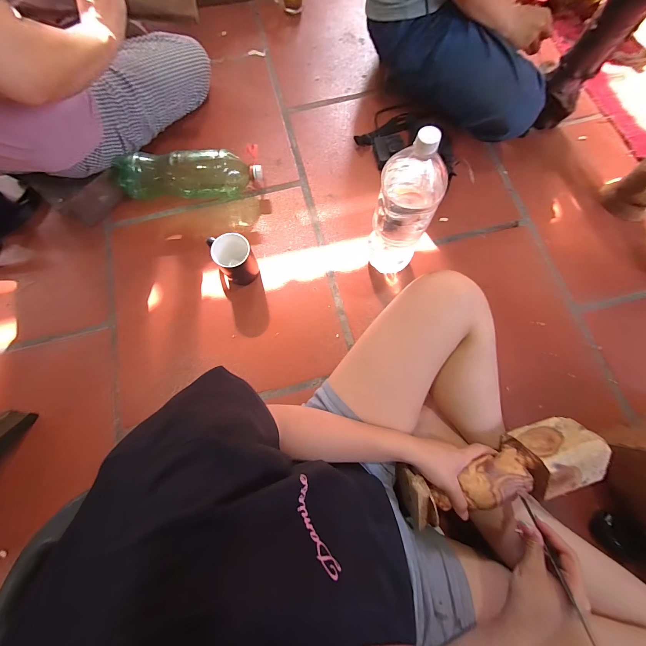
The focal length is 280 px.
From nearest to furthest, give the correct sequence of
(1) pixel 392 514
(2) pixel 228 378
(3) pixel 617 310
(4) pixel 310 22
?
(2) pixel 228 378
(1) pixel 392 514
(3) pixel 617 310
(4) pixel 310 22

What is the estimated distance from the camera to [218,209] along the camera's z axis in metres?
0.745

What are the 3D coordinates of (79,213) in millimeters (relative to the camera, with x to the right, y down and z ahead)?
(-582, -262, 679)

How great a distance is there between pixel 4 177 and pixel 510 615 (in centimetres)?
137.2

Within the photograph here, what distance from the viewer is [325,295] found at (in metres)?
0.668

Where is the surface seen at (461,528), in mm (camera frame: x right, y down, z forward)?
(265, 393, 544)

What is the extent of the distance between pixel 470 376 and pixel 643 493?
363 mm

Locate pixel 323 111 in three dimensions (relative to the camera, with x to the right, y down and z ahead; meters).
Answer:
(0.002, -0.630, 0.847)

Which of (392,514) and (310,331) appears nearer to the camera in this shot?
(392,514)

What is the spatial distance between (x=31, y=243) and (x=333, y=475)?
93.7 cm

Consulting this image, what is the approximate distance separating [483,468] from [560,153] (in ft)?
2.836

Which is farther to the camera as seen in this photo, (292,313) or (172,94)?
(172,94)

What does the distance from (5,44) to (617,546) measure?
4.207 ft

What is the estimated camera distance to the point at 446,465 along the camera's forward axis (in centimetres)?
41.0

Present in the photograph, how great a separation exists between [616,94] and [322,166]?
2.944 ft

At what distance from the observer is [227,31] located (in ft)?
3.029

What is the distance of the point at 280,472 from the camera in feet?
0.717

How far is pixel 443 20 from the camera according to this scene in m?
0.652

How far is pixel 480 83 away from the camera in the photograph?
0.642 metres

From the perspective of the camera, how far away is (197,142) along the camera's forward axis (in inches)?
31.43

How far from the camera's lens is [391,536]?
375 mm

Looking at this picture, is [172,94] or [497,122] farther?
[172,94]

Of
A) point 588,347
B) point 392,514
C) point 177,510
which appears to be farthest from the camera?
point 588,347
